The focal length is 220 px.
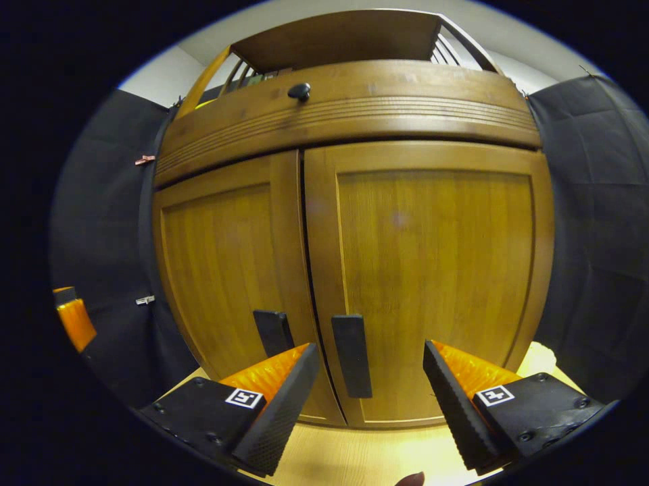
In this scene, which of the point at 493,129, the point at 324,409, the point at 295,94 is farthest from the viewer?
the point at 324,409

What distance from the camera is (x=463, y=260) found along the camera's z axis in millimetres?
171

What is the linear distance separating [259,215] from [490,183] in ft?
0.748

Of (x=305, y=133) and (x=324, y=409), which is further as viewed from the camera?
(x=324, y=409)

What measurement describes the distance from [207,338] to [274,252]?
21.1 cm

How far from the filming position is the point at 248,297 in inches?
9.02

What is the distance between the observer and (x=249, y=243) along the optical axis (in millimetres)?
217

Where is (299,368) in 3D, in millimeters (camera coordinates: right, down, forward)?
(-19, 83, 108)

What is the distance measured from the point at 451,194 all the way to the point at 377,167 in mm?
73

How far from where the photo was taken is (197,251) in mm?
239

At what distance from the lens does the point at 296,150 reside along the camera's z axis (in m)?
0.194

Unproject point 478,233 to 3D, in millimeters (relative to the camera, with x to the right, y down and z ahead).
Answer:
(141, -11, 164)

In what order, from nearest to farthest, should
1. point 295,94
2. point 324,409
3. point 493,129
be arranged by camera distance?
point 493,129 < point 295,94 < point 324,409

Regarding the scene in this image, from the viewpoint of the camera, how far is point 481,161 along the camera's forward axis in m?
0.151

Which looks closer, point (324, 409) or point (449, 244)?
point (449, 244)

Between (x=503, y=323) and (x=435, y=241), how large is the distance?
0.145 m

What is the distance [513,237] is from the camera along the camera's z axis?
0.153 m

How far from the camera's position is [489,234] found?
0.161m

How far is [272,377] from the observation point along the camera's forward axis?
0.095 metres

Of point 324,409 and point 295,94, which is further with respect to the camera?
point 324,409

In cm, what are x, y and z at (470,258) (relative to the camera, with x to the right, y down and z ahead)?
(13.6, 1.7, 16.9)

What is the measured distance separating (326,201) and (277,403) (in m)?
0.176

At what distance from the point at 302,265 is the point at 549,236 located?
26.7 cm
